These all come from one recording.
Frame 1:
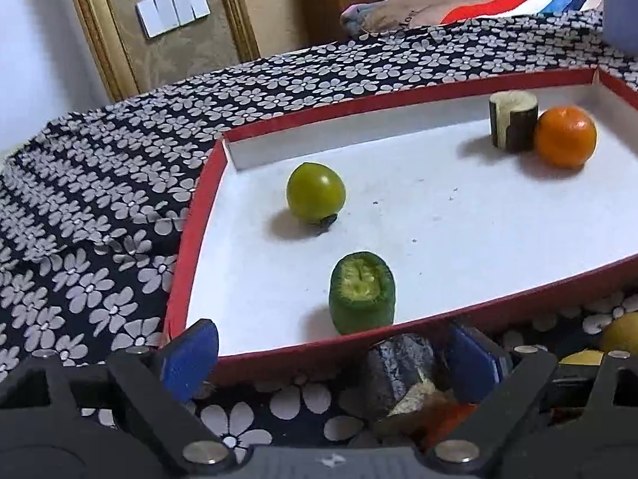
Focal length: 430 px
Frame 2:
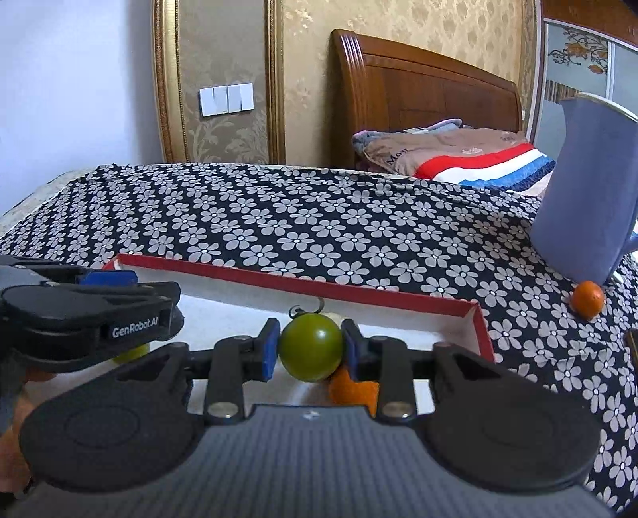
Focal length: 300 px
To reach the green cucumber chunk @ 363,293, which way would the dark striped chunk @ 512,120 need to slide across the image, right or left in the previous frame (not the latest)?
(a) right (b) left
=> b
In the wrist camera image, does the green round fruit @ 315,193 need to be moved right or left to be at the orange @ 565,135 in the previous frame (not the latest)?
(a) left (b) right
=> b
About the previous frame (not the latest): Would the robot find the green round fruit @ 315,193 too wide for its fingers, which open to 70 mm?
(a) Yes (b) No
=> b
